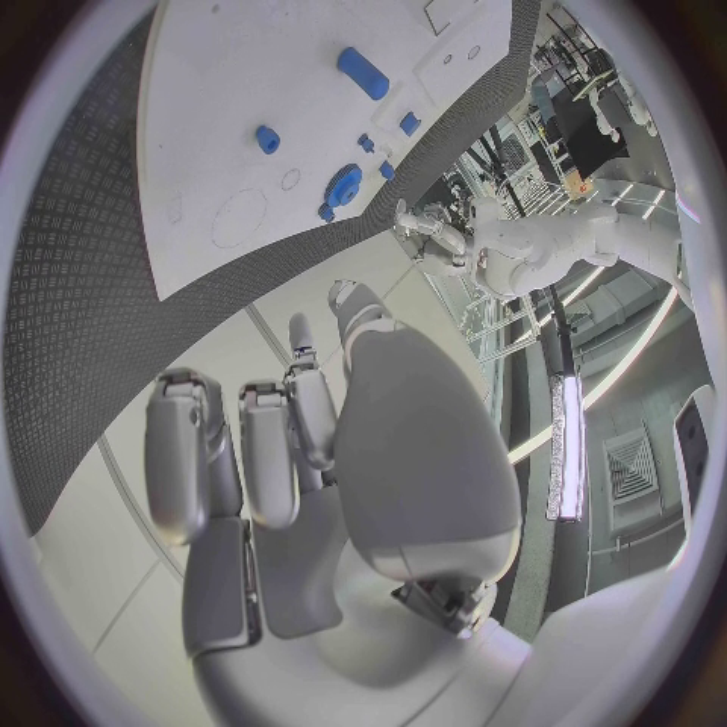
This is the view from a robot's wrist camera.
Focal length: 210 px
Give me the range from the camera to pixel x=423, y=182.
(a) 244 millimetres (b) 507 millimetres (c) 169 millimetres (d) 352 millimetres
b
Can you tell how far pixel x=341, y=196 is from the camera?
(a) 244 millimetres (b) 75 millimetres (c) 42 millimetres (d) 136 millimetres
a
What's the camera-distance offset of pixel x=390, y=243 beyond pixel x=299, y=149?
(a) 1057 millimetres (b) 2168 millimetres (c) 4446 millimetres (d) 515 millimetres
a
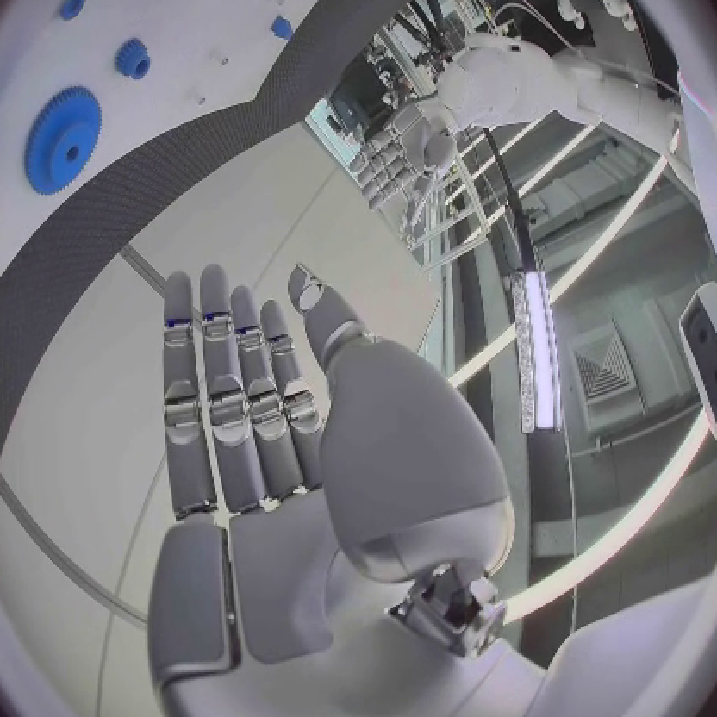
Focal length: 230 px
Give me the range from the camera to pixel x=411, y=290.
(a) 2918 millimetres (b) 5827 millimetres (c) 731 millimetres (d) 1461 millimetres
d
Can you tell how far pixel x=280, y=140 is from the camera?
(a) 4401 millimetres (b) 892 millimetres (c) 2586 millimetres (d) 1519 millimetres
b
What's the camera-distance offset of pixel x=367, y=112 beyond pixel x=514, y=209?
(a) 830 millimetres (b) 1699 millimetres
a
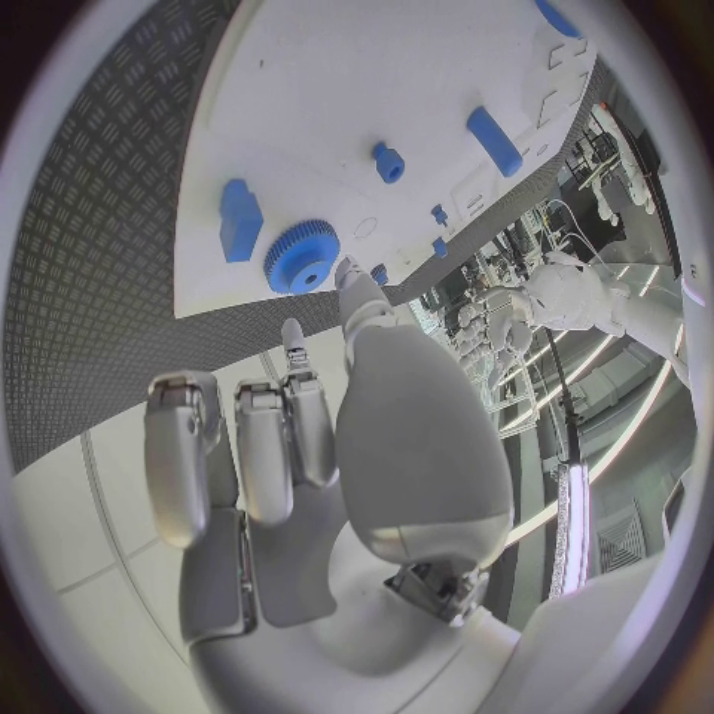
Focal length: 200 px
Give me the range from the camera to pixel x=446, y=311.
(a) 2798 millimetres (b) 1827 millimetres
b
Can you tell how far pixel x=290, y=142 is from the camera?
(a) 69 millimetres (b) 526 millimetres (c) 136 millimetres (d) 267 millimetres
a
What's the camera-distance offset of pixel x=353, y=191 beyond pixel x=241, y=243?
(a) 48 millimetres (b) 100 millimetres
a
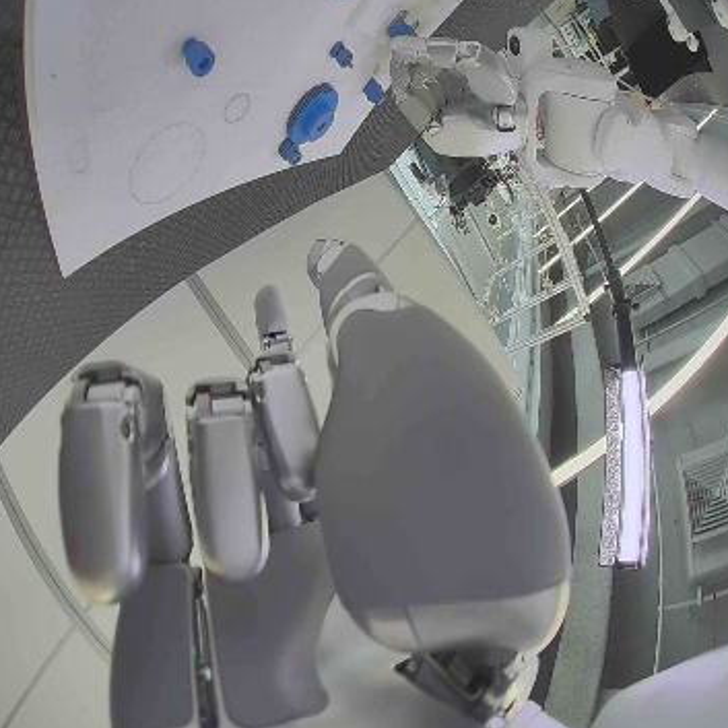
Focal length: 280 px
Give me the range from the camera to pixel x=580, y=465.
(a) 1289 millimetres (b) 625 millimetres (c) 2657 millimetres
a
Can you tell how far pixel x=219, y=73 is from the camera?
(a) 71 millimetres (b) 125 millimetres (c) 221 millimetres (d) 391 millimetres
b
